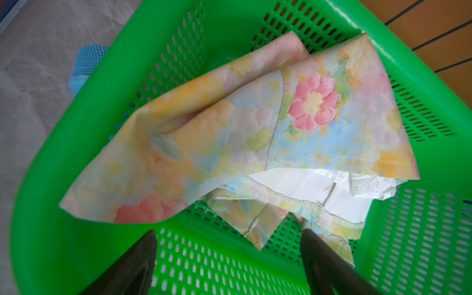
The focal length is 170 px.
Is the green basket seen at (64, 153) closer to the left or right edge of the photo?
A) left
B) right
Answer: A) left
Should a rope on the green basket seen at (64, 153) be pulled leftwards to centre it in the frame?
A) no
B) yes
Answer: A) no
